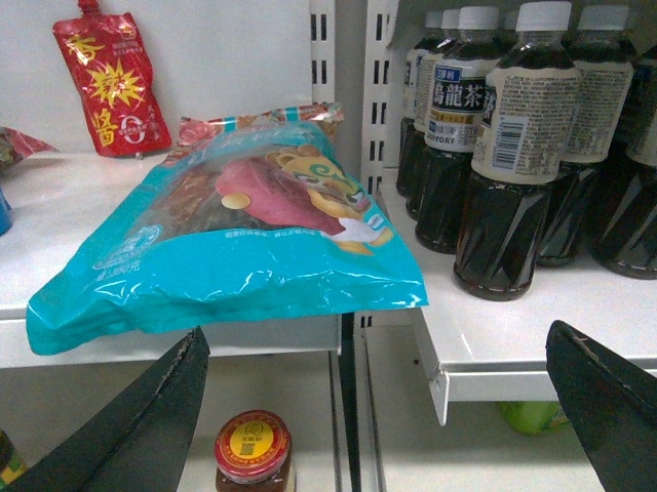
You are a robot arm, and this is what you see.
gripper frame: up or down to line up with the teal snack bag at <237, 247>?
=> Down
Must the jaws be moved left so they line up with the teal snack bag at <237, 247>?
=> Yes
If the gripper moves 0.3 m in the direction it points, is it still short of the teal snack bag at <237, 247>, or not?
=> No
